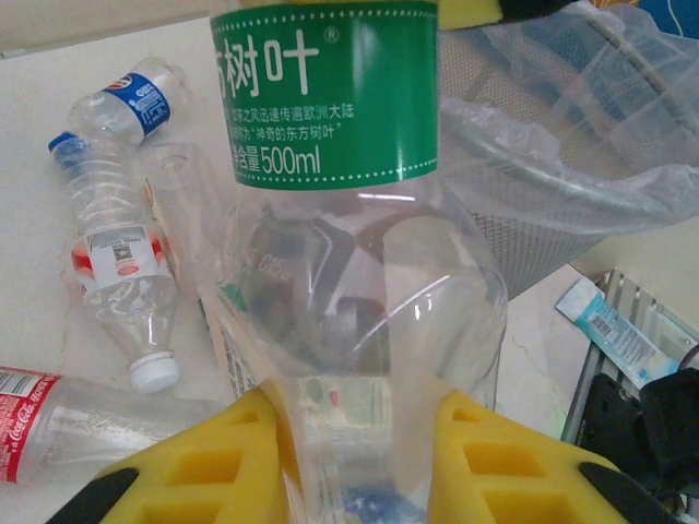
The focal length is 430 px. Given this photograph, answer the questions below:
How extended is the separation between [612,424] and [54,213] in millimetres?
574

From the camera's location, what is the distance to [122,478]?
6.1cm

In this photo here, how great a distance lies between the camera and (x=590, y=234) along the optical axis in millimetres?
194

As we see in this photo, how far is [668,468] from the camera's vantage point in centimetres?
34.3

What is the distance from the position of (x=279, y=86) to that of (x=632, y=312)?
67.3 centimetres

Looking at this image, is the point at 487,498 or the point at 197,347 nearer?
the point at 487,498

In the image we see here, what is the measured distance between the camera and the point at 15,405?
24.3 cm

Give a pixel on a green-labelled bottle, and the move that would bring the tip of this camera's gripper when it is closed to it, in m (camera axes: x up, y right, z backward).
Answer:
[328, 109], offset (0.065, -0.006, 0.010)

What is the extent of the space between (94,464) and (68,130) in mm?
303

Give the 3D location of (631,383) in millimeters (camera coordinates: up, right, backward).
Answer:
(-150, 344, -519)

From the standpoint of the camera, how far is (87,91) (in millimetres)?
472

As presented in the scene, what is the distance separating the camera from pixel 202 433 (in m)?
0.075

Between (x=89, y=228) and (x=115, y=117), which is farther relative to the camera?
(x=115, y=117)

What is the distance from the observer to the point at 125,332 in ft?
0.988

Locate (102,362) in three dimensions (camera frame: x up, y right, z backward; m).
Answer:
(-0.078, -0.190, -0.327)

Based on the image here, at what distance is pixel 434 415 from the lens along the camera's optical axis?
0.083 meters

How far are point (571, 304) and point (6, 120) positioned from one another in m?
0.666

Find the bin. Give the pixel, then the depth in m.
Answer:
(519, 235), 0.200 m
